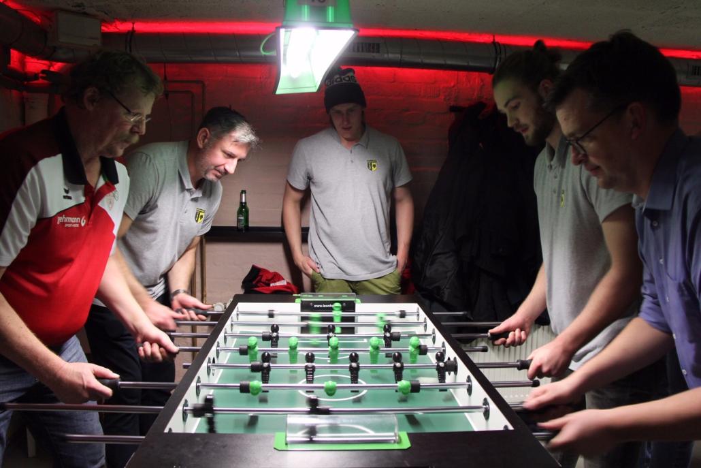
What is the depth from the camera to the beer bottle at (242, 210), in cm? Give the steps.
Edges: (242, 189), (242, 231)
Real span across the line of sight ≈ 28.5 cm
Apparent span = 231 − 189 = 42 px
Focal length ≈ 580 px
Distance = focal length × real span ÷ apparent span = 580 × 28.5 ÷ 42 = 393.6 cm
